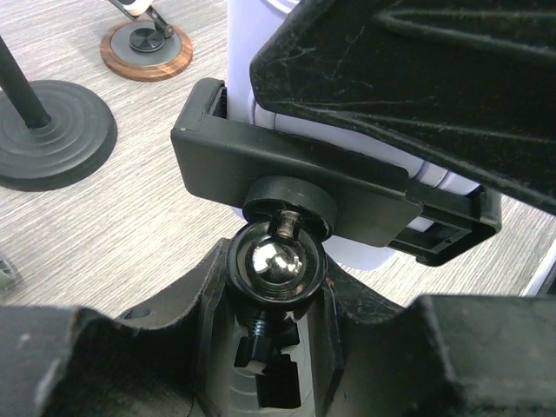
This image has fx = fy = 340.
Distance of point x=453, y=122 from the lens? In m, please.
0.064 m
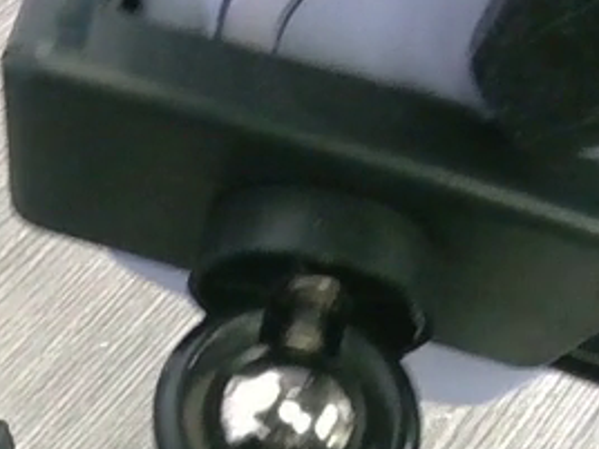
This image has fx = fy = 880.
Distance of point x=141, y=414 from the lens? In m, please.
0.264 m
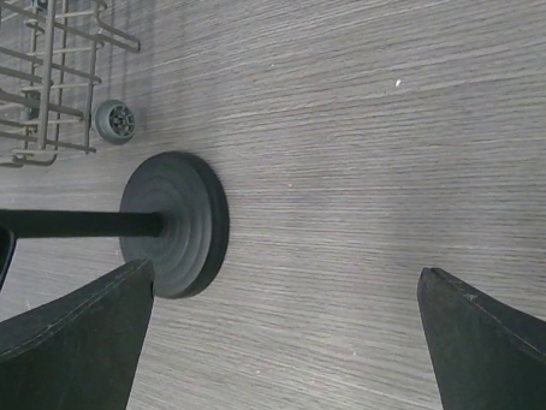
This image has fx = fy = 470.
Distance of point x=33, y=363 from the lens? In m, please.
0.082 m
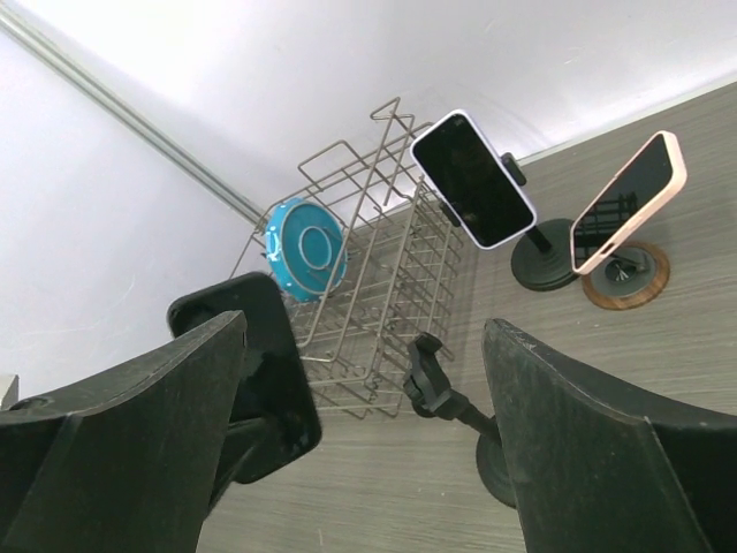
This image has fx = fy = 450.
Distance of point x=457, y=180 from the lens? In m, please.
0.486 m
